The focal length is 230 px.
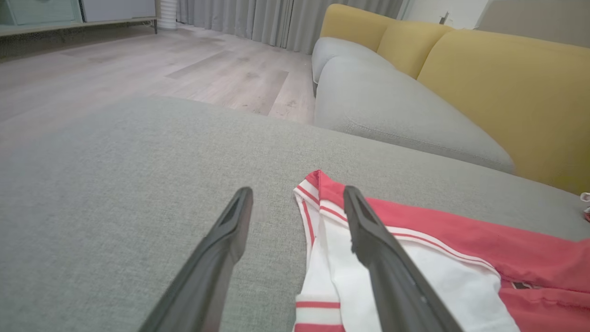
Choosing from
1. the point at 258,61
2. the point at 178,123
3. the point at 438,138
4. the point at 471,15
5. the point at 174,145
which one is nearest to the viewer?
the point at 174,145

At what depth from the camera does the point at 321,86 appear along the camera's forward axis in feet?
4.06

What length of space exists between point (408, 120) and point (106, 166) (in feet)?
2.20

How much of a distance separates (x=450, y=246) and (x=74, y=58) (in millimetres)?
2140

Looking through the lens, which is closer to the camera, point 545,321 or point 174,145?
point 545,321

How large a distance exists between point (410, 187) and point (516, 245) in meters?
0.12

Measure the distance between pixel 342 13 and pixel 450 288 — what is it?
2902mm

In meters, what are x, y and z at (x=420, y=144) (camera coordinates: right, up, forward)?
(0.328, 0.056, 0.600)

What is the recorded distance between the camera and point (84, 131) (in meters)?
0.29

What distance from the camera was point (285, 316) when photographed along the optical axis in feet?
0.50

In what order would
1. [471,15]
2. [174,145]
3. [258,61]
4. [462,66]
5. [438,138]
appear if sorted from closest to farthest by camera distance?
1. [174,145]
2. [438,138]
3. [462,66]
4. [471,15]
5. [258,61]

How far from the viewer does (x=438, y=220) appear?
0.24m

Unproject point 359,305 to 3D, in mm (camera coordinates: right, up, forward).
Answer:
(44, -95, 150)

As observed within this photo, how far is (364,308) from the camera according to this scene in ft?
0.49

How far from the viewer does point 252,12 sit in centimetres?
322.8

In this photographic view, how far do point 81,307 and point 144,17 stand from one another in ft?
9.39

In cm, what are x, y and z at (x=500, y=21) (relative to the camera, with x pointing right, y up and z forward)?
(120.3, 84.6, 129.6)

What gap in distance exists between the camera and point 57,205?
0.614 feet

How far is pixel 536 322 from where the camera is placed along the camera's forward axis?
162 mm

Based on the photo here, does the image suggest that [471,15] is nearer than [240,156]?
No

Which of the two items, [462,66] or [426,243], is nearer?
[426,243]

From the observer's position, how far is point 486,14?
56.12 inches

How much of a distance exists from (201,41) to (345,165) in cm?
287.9
